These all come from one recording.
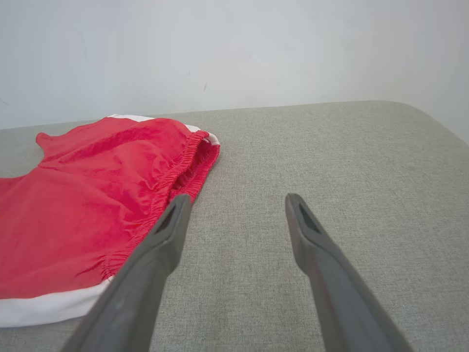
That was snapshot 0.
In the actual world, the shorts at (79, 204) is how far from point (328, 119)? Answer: about 349 millimetres
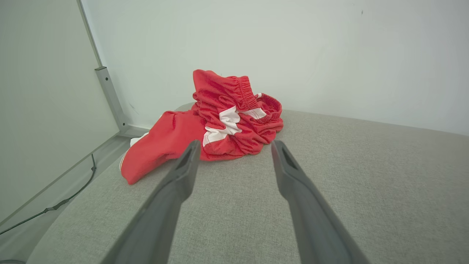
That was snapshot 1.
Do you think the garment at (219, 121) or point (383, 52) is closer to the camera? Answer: the garment at (219, 121)
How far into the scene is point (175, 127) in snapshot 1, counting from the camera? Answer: about 283 millimetres
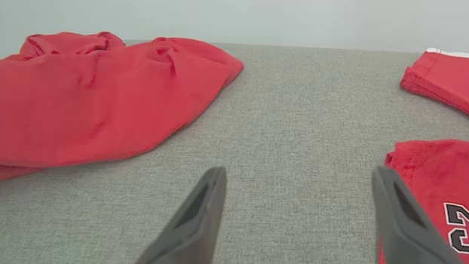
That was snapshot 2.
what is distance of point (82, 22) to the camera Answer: about 638 millimetres
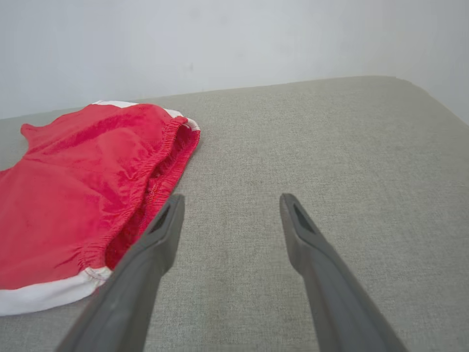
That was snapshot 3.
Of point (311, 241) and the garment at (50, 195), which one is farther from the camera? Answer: the garment at (50, 195)
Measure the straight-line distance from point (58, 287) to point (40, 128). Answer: about 301 millimetres
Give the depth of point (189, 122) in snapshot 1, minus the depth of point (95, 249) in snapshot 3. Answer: 121 millimetres
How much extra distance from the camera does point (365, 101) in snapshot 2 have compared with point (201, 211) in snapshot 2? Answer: about 218 millimetres
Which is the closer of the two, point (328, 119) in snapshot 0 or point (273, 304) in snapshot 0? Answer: point (273, 304) in snapshot 0
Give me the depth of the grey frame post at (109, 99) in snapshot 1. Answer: about 745 millimetres
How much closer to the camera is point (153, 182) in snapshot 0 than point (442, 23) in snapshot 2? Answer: 297 millimetres
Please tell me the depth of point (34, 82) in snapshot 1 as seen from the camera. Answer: about 496 millimetres
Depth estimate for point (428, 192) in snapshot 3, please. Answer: about 211 millimetres
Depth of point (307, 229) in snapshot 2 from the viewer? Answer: about 211 millimetres
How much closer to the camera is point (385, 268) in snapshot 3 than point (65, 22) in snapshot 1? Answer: 379 millimetres
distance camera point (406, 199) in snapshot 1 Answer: about 229 millimetres
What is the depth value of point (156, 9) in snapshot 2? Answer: about 608 millimetres
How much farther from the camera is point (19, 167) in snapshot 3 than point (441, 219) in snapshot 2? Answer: 88 millimetres
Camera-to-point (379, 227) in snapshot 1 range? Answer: about 203 millimetres
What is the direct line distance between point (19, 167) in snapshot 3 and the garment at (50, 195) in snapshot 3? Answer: about 89 millimetres
